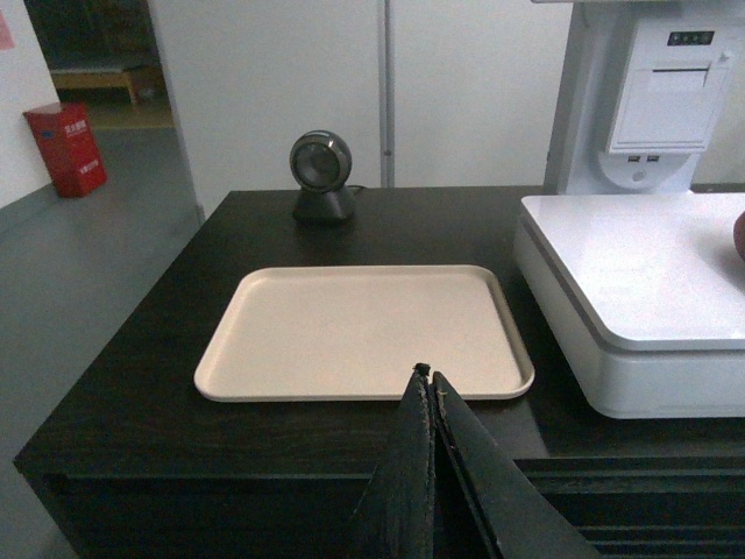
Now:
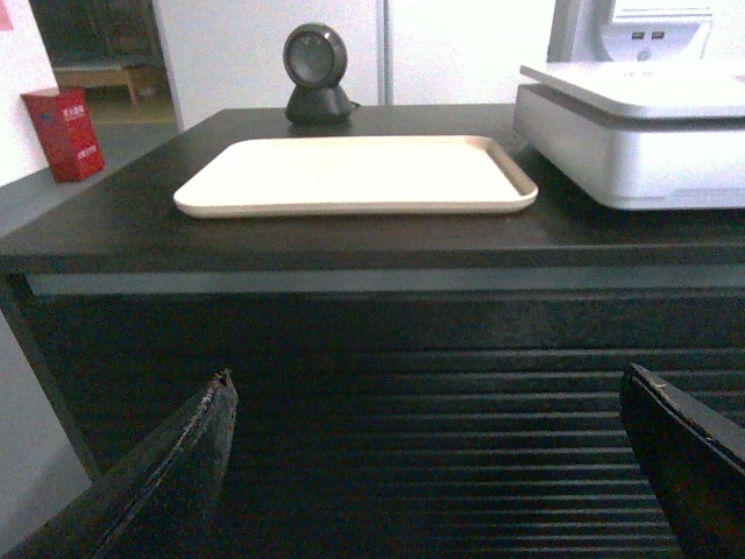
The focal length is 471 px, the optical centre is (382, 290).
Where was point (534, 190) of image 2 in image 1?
[531, 374]
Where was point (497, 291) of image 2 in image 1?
hidden
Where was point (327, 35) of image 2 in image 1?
[331, 144]
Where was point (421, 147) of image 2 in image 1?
[425, 274]
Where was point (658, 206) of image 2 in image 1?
[643, 418]
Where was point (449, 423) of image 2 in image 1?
out of view
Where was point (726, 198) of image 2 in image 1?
[707, 411]
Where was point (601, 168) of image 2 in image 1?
[592, 373]
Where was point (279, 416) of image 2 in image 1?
out of view
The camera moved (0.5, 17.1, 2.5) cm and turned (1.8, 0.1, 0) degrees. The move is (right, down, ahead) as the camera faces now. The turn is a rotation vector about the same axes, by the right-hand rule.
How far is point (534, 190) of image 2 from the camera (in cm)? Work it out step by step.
Match in image 1: (531, 374)
Lens distortion: small
Without the rotation = (531, 374) rotated by (-1.8, -0.1, 0) degrees = (531, 389)
Shift in y = 389 - 190 = 199 px
Pixels from centre = 389 - 290 = 99 px
Depth = (focal length * move down - pixels from centre * move ahead) / shift = (471 * 17.1 - 99 * 2.5) / 199 = (8054.1 - 247.5) / 199 = 7806.6 / 199 = 39.2 cm
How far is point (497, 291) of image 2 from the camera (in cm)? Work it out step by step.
Match in image 1: hidden, so can't triangulate
Estimated depth: about 34.9 cm
